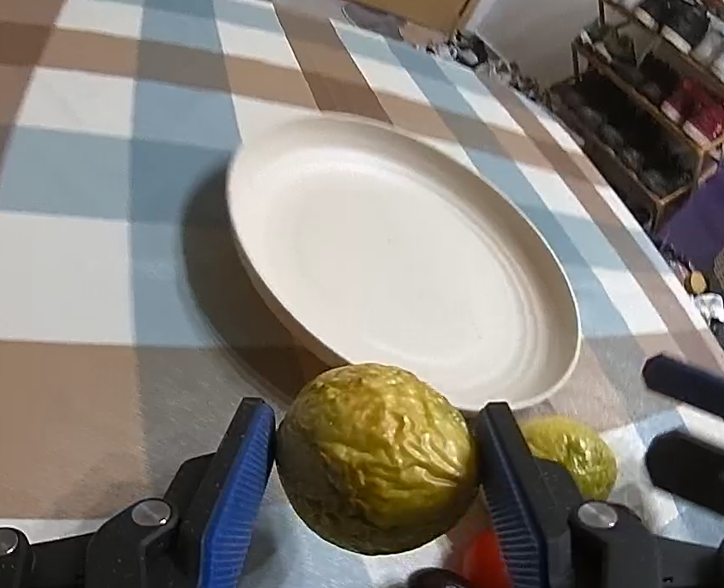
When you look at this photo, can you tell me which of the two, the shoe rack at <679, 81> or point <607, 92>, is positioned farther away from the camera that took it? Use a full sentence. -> When the shoe rack at <679, 81> and point <607, 92> are compared by camera distance, the farther is point <607, 92>.
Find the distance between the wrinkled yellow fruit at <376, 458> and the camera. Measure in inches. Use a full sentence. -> From the lens, the wrinkled yellow fruit at <376, 458> is about 4.2 in away.
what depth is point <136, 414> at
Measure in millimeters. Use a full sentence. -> The z-distance from the camera to point <136, 414> is 189 mm.
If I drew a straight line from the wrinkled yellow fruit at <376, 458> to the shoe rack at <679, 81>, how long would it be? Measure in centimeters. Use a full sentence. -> Between the wrinkled yellow fruit at <376, 458> and the shoe rack at <679, 81>, the distance is 210.2 cm.
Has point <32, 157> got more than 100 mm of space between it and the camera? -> yes
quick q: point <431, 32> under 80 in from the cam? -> no
